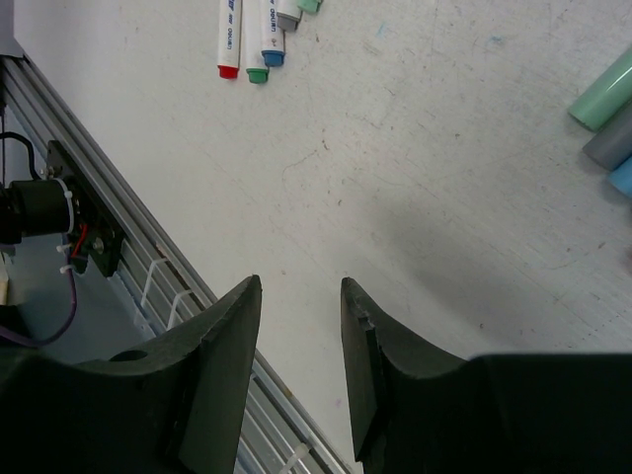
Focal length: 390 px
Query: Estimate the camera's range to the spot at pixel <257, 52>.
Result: Close to 227 millimetres.
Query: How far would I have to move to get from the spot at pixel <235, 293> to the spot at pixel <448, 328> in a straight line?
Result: The distance is about 112 millimetres.
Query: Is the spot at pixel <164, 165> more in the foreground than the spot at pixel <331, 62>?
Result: no
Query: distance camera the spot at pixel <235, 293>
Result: About 124 millimetres from the camera.
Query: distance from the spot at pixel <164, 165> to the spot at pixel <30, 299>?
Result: approx 564 millimetres
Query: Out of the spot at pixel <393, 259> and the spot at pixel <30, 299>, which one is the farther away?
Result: My answer is the spot at pixel <30, 299>.
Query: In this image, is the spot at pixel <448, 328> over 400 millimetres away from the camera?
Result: no
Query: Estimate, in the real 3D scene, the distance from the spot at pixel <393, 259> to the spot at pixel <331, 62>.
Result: Around 110 millimetres.
